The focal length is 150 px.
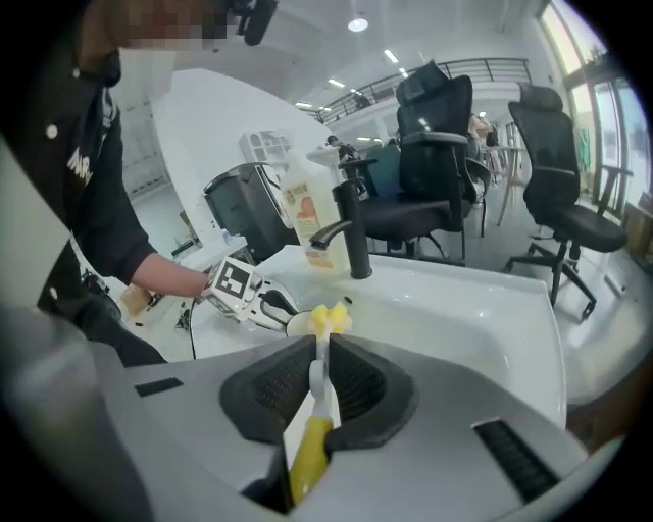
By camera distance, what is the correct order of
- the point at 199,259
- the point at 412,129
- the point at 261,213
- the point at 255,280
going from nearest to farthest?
the point at 255,280 < the point at 412,129 < the point at 199,259 < the point at 261,213

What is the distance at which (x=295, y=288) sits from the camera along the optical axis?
1.290 feet

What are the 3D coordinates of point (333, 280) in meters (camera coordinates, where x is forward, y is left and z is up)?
(0.305, -0.013, -0.046)

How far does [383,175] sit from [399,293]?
1.071m

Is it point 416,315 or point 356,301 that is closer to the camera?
point 416,315

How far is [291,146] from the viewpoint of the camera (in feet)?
8.901

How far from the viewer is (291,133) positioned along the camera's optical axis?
2668mm

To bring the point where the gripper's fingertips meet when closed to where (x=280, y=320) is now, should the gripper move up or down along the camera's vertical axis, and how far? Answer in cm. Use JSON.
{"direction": "down", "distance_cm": 7.2}

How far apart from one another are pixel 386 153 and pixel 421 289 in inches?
49.50

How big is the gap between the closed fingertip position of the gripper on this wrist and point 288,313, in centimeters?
22.6

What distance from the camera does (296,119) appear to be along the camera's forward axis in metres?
2.724

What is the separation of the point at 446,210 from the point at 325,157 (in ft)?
3.198

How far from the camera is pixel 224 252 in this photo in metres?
0.778

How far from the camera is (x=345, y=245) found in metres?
0.292

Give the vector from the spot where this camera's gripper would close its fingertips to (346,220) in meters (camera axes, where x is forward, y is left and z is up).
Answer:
(0.129, -0.038, 0.112)

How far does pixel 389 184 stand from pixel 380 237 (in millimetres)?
702

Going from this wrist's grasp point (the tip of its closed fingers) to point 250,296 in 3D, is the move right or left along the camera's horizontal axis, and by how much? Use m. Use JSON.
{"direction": "left", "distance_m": 0.125}

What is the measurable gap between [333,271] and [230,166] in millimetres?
2777

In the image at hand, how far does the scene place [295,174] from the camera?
0.242 metres

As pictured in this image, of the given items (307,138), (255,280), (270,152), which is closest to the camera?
(255,280)

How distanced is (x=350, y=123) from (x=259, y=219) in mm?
5322

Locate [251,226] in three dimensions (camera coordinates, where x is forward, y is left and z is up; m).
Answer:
(1.345, 0.702, 0.293)

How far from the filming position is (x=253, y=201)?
1.299m

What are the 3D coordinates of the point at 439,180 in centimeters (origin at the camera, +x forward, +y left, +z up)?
(62.0, -56.3, 38.6)

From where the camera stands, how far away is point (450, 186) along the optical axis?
0.373 metres

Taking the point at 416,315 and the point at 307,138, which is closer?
the point at 416,315

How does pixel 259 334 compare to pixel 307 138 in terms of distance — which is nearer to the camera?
pixel 259 334
